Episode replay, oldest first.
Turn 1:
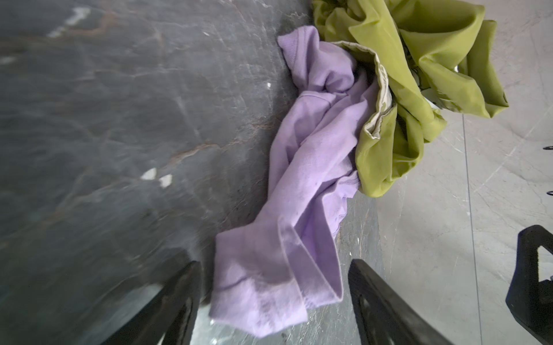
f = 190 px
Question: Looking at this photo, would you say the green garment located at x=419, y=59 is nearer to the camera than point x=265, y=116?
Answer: Nope

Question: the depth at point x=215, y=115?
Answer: 0.114 m

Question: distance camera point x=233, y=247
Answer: 0.097 m

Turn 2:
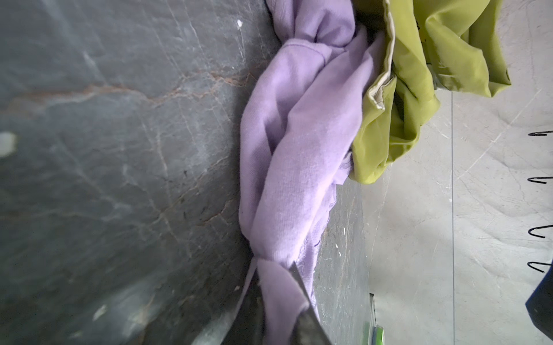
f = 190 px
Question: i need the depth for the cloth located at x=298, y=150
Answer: 0.089 m

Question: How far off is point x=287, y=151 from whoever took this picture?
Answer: 0.089 m

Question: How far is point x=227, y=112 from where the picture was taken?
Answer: 0.100 m

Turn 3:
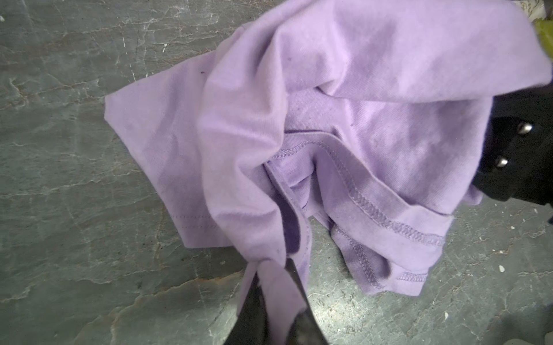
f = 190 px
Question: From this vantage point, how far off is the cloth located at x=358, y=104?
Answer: 0.114 m

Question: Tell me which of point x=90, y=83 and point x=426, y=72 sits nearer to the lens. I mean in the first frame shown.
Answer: Point x=90, y=83

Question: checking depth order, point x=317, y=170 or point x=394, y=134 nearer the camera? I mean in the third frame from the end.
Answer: Point x=317, y=170

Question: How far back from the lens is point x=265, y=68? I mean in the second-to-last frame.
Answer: 0.132 m

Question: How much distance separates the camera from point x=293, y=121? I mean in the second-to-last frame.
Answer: 0.098 m

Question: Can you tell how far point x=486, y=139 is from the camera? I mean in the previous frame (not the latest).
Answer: 0.378 m

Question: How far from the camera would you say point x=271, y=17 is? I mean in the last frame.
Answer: 0.087 m

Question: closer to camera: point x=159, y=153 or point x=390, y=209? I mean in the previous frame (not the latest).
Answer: Point x=159, y=153

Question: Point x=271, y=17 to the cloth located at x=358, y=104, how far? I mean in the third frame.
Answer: 0.065 m

